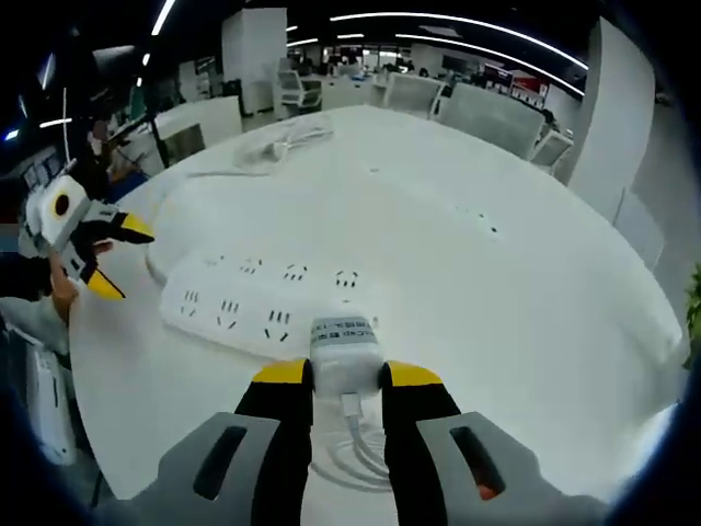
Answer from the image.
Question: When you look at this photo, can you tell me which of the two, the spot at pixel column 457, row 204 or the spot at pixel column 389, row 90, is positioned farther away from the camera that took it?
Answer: the spot at pixel column 389, row 90

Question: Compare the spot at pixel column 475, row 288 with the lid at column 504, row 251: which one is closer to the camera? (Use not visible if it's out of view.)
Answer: not visible

